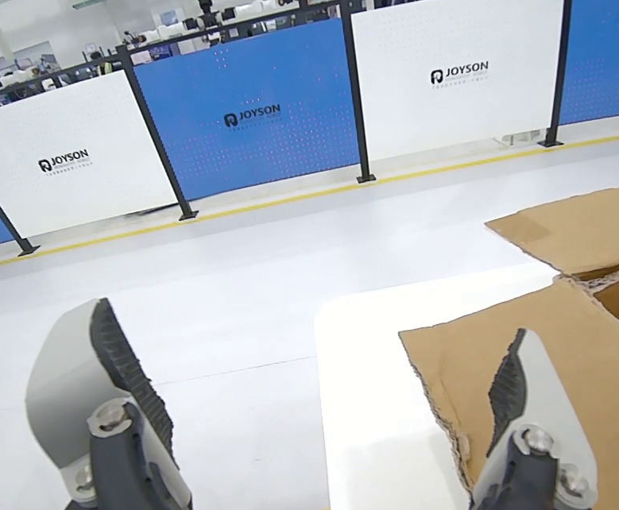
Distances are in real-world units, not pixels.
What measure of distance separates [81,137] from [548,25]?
323.0cm

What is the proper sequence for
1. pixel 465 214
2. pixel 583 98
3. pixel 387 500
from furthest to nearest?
1. pixel 583 98
2. pixel 465 214
3. pixel 387 500

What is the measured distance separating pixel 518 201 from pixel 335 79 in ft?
4.65

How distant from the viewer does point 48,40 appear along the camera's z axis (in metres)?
6.37

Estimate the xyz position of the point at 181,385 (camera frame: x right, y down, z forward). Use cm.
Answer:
(-49.2, 49.7, 141.1)

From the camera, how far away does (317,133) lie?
2854 mm

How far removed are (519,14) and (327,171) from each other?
5.365 ft

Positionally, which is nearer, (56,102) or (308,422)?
(308,422)

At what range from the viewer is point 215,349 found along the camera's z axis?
1.57m

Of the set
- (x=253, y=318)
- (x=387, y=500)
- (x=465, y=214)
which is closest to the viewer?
(x=387, y=500)

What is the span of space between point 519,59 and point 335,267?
2000 mm

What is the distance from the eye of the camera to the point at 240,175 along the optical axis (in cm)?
295.7

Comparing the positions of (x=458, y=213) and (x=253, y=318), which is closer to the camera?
(x=253, y=318)

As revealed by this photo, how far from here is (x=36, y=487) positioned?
1.12 meters

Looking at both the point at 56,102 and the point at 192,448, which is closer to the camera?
the point at 192,448

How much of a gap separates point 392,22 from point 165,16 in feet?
17.12

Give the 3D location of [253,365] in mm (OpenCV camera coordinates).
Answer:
(-219, 423, 1438)

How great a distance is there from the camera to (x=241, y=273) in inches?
81.84

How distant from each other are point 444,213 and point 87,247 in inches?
98.39

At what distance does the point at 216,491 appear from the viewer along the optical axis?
3.316ft

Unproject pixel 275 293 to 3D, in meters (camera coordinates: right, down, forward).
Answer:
(-0.165, 0.187, 1.852)

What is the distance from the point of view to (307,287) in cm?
185.2

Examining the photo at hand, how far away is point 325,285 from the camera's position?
1.84 meters
